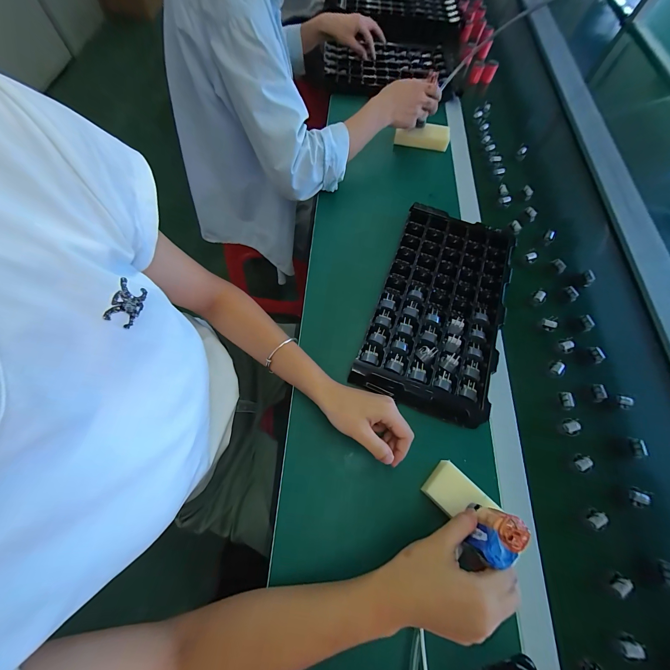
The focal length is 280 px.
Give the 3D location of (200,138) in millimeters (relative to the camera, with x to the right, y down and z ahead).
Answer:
(-290, -425, 609)

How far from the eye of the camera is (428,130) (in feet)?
2.063

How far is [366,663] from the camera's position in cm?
34.4

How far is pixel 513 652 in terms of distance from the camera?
0.320 m

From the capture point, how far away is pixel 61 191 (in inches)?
6.83

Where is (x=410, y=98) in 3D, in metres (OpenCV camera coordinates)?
(0.146, -0.457, 0.544)

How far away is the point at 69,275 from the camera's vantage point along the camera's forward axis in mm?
167

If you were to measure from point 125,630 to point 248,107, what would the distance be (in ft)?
2.213

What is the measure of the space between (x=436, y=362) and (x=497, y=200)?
41.9 centimetres

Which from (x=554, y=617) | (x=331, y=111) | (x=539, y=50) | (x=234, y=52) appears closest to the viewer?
(x=554, y=617)

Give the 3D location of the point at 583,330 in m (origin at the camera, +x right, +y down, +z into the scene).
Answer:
(0.433, -0.009, 0.492)

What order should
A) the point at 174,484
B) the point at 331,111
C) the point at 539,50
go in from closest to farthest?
the point at 174,484 → the point at 331,111 → the point at 539,50

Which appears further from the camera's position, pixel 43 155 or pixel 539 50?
pixel 539 50

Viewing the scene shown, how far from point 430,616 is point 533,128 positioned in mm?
1865

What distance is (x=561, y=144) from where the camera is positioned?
45.67 inches

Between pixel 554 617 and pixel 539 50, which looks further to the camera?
pixel 539 50

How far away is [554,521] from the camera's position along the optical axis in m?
0.379

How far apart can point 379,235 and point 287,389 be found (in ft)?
1.442

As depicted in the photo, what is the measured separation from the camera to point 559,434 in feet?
1.377

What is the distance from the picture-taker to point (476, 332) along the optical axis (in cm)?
44.8

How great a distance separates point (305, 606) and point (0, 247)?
378 mm

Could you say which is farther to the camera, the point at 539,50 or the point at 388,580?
the point at 539,50

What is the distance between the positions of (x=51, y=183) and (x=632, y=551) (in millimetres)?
696
